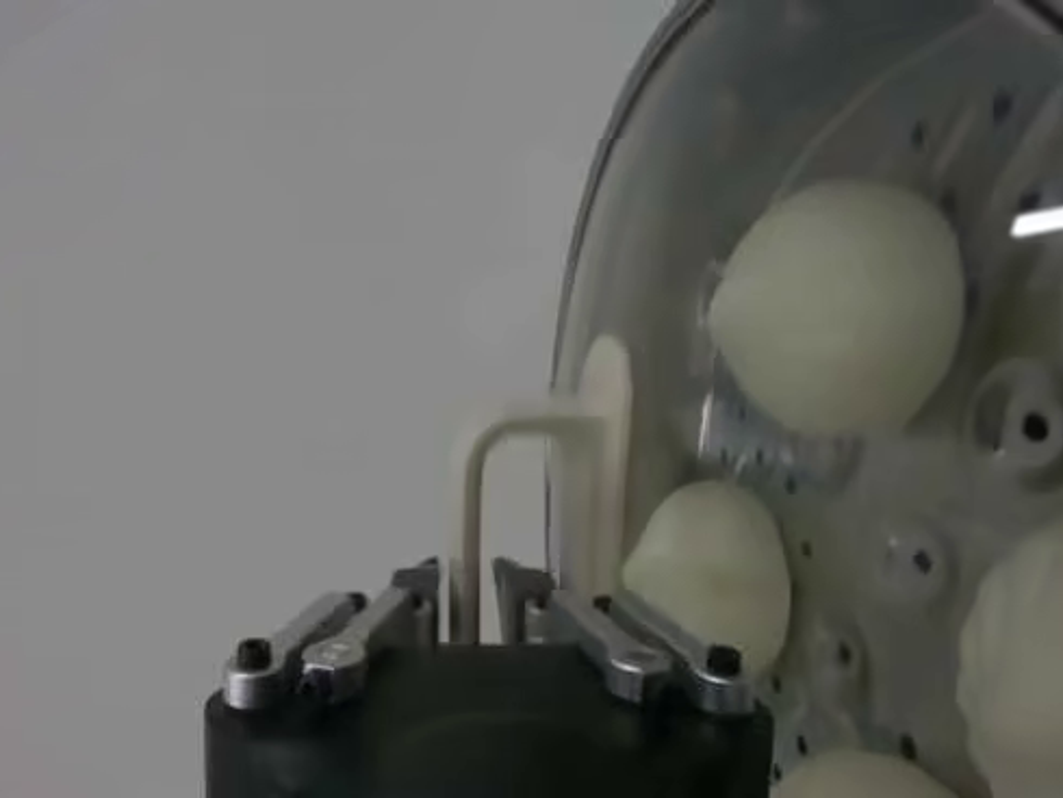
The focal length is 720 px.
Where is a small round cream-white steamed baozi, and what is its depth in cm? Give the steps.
Pixel: (834, 306)
Opposite edges: (806, 432), (869, 181)
Span in the image = sqrt((869 - 806)^2 + (432 - 181)^2) = 259 px
True span: about 6.9 cm
Depth = focal length * true span / span in the image = 720 * 6.9 / 259 = 19.2 cm
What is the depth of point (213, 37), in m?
0.464
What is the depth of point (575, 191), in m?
0.495
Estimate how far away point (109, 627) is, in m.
0.485
